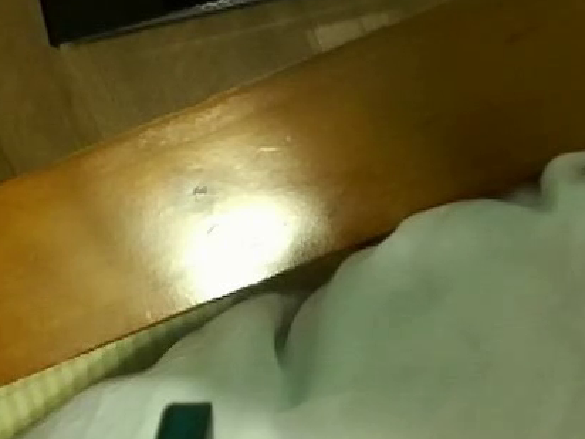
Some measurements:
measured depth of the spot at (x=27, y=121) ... 122.5 centimetres.
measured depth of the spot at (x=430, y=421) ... 27.9 centimetres.
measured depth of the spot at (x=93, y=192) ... 35.8 centimetres.
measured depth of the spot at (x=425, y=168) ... 35.3 centimetres.
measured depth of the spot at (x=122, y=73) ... 122.1 centimetres.
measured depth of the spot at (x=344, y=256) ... 35.8 centimetres.
